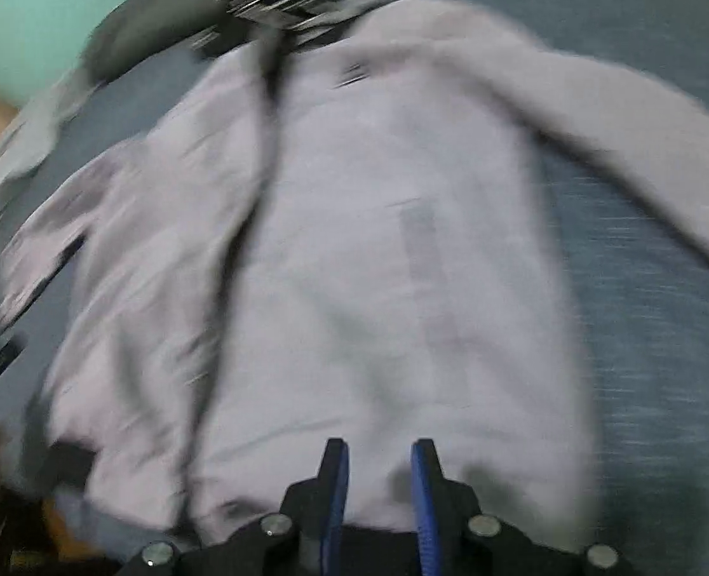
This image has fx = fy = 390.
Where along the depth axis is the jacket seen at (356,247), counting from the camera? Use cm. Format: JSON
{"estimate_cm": 27.6}
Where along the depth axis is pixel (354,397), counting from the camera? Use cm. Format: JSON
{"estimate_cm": 22.0}
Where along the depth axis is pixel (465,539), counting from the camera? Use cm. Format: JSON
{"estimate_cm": 6.4}
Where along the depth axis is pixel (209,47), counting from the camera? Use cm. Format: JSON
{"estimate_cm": 64.7}
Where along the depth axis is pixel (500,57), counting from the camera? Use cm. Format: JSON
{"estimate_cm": 28.9}
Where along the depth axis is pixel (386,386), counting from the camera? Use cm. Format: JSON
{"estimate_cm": 21.7}
